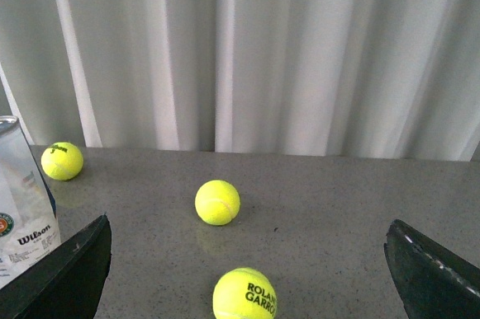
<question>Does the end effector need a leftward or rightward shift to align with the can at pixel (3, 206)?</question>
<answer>With the gripper as reference, the can at pixel (3, 206) sits to the left.</answer>
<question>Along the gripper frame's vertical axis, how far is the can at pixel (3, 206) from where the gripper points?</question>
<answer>In the gripper frame, the vertical correction needed to align with the can at pixel (3, 206) is 11.8 centimetres down.</answer>
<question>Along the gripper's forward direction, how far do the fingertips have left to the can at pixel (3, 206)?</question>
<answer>The remaining forward travel before the fingers are even with the can at pixel (3, 206) is 15.2 centimetres.</answer>
